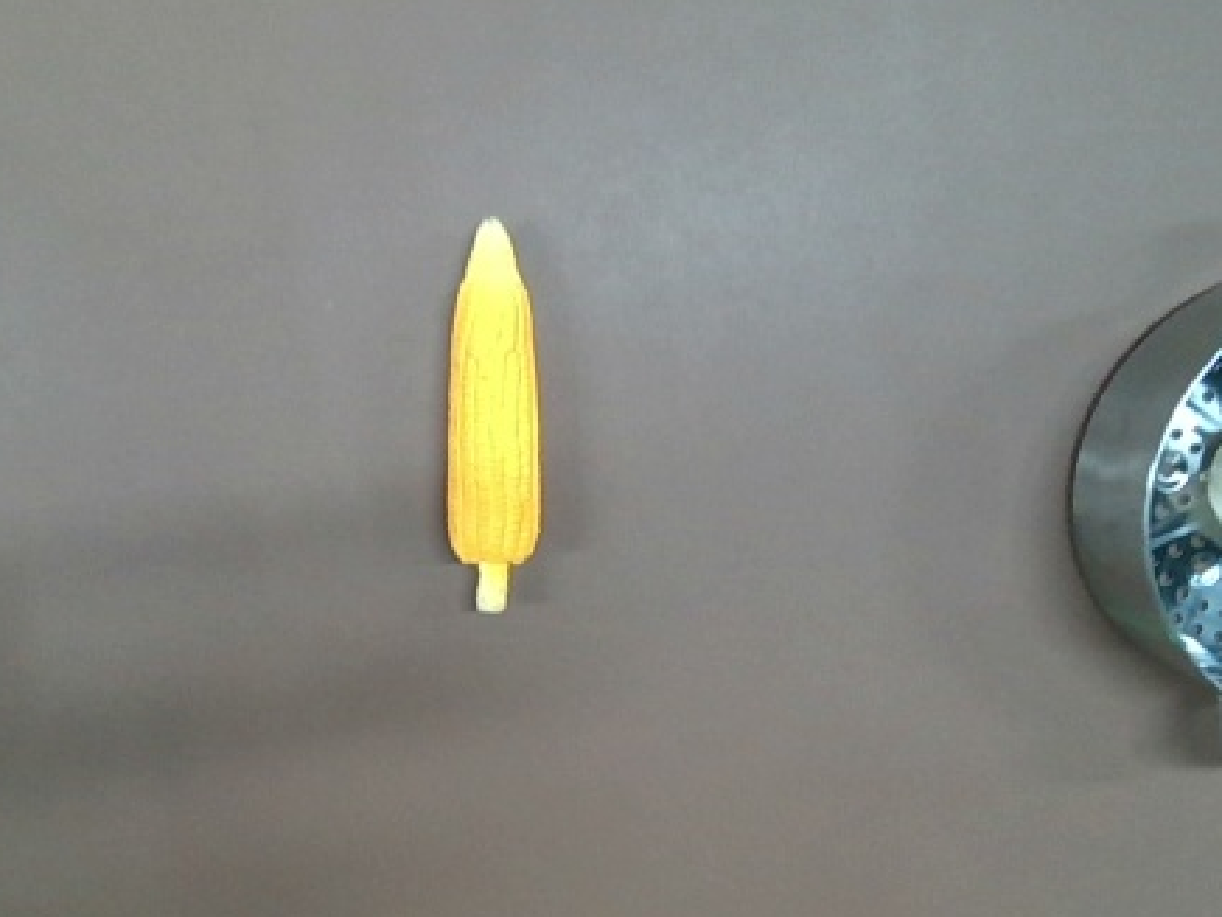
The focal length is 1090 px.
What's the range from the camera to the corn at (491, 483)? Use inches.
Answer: 22.3
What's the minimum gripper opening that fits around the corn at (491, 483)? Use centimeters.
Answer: 4.5
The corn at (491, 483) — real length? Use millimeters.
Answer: 209
